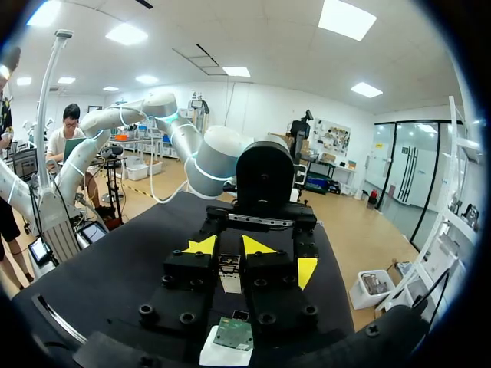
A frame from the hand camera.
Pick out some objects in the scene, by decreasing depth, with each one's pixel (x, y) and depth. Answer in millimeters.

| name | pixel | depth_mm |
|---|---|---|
| white plastic bin | [166, 151] | 4555 |
| white plastic bin | [156, 168] | 3095 |
| white plastic bin | [136, 172] | 2599 |

